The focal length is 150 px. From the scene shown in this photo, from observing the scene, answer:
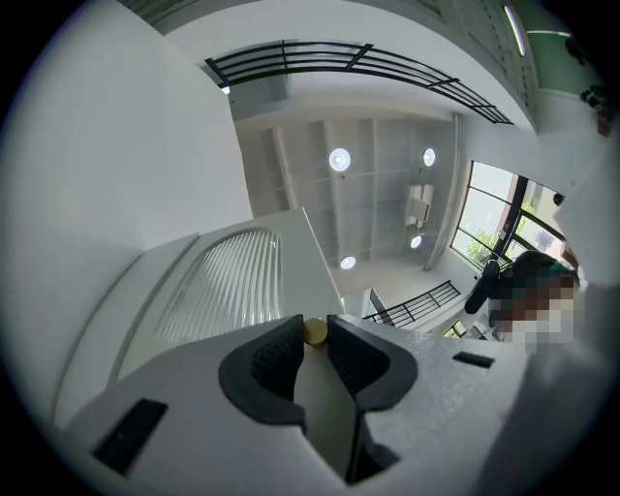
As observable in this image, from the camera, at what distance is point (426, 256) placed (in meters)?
5.194

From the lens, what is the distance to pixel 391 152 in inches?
150.65

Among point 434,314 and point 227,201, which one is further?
point 434,314

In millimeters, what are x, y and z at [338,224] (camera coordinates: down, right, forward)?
(-712, 889, 4912)

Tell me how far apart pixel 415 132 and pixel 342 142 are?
8.455ft

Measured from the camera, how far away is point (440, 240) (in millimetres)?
4354

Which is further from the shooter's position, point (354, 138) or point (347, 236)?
point (347, 236)

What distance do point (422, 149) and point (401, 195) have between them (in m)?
1.811

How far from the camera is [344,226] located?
16.472 feet

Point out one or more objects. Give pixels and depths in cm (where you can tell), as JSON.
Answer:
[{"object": "ribbed glass panel", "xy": [228, 286]}, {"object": "small gold knob", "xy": [315, 332], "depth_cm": 10.3}]

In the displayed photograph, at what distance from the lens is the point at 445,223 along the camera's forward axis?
156.00 inches

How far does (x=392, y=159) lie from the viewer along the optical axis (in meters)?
3.942

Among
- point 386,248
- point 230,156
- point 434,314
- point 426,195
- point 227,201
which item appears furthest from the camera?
point 386,248

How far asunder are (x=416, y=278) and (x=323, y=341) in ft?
21.823

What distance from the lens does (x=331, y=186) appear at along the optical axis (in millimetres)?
4319

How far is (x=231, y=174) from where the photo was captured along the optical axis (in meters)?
1.230

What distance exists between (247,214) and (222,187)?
0.548 m

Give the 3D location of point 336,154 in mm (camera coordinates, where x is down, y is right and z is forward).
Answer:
(-2164, 575, 3141)
